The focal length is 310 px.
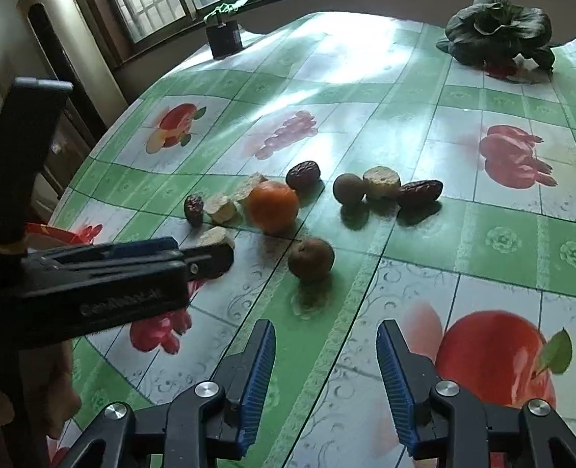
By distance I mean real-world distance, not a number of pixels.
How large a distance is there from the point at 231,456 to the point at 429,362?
0.064m

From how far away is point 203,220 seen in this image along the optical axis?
260 millimetres

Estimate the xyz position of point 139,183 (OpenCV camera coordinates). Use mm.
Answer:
(-189, -65, 365)

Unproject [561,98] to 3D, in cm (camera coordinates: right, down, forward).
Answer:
(30.6, -16.5, 23.2)

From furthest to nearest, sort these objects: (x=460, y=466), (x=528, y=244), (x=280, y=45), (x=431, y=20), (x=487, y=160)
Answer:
(x=431, y=20) > (x=280, y=45) > (x=487, y=160) > (x=528, y=244) > (x=460, y=466)

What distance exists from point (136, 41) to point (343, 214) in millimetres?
2256

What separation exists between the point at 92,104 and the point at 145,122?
1.599 metres

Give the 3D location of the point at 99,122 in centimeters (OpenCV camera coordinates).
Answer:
(-118.7, -69.7, 161.4)

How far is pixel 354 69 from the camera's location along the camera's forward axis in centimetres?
38.6

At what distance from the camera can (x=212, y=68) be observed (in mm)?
446

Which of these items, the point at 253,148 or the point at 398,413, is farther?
the point at 253,148

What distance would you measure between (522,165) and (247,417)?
0.244 m

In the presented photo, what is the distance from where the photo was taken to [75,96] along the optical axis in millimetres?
1467

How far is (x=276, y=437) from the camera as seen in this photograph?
0.418 ft

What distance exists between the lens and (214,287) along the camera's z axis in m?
0.205

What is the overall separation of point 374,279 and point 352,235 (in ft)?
0.121

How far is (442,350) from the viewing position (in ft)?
0.426

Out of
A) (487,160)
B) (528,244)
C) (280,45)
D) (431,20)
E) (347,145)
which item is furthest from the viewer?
(431,20)

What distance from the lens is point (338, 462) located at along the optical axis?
0.363 ft

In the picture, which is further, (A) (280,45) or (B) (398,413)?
(A) (280,45)

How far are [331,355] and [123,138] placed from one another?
452 millimetres

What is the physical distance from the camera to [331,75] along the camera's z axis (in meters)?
0.388
